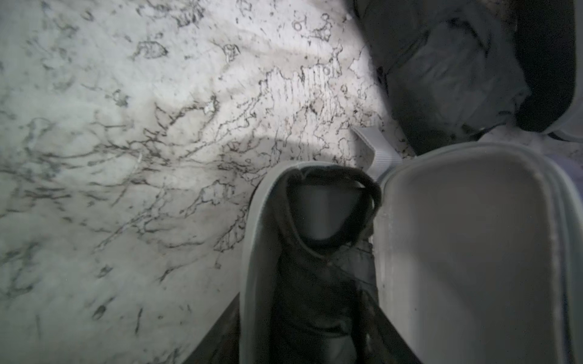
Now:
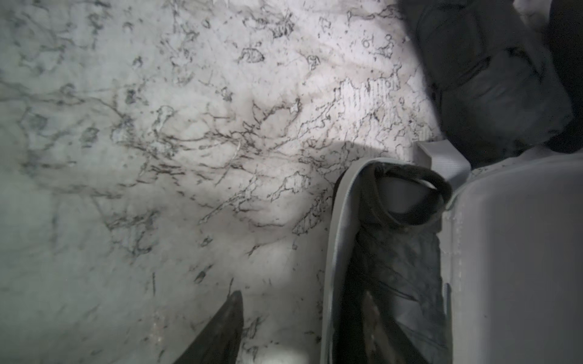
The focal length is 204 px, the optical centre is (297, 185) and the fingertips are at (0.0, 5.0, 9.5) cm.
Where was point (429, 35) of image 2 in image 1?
[365, 11]
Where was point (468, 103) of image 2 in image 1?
[409, 87]
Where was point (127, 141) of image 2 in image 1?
out of view
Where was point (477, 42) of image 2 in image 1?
[413, 13]
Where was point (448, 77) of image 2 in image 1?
[389, 57]
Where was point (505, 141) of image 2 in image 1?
[452, 127]
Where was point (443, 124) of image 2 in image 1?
[393, 111]
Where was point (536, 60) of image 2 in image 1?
[481, 31]
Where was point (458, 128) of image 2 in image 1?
[403, 116]
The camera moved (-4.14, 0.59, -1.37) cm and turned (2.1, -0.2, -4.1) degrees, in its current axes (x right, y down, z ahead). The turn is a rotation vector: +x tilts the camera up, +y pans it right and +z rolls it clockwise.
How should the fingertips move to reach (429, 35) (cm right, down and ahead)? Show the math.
Same point in image 1: (365, 11)
Lens distortion: small
With the camera's turn undone = (365, 11) rotated by (-2.1, 0.2, 4.1) degrees = (375, 28)
Parallax in x = 375 - 429 = -54 px
Pixels from centre = 375 - 297 = 78 px
Depth = (focal length * move right - pixels from centre * move ahead) / parallax = (204 * (-4.14) - 78 * (-1.37)) / (-54) = (-844.56 - (-106.86)) / (-54) = -737.7 / (-54) = 13.7 cm
Right of the camera ~ 8.8 cm
Down from the camera ~ -9.5 cm
Offset = (right, down, depth) - fingertips = (8.8, -9.5, 13.7) - (0.0, 5.0, 9.5) = (8.8, -14.5, 4.2) cm
If I closed now, would that point be between the fingertips? no
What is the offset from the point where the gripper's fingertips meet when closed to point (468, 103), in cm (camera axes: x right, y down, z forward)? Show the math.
Same point in image 1: (409, 87)
Lens distortion: small
With the camera's turn undone = (409, 87) rotated by (-2.1, 0.2, 4.1) degrees = (414, 104)
Parallax in x = 414 - 468 = -54 px
Pixels from centre = 414 - 297 = 117 px
Depth = (focal length * move right - pixels from centre * move ahead) / parallax = (204 * (-4.14) - 117 * (-1.37)) / (-54) = (-844.56 - (-160.29)) / (-54) = -684.27 / (-54) = 12.7 cm
Right of the camera ~ 10.6 cm
Down from the camera ~ -4.8 cm
Offset = (right, down, depth) - fingertips = (10.6, -4.8, 12.7) - (0.0, 5.0, 9.5) = (10.6, -9.8, 3.2) cm
If I closed now, would that point be between the fingertips? no
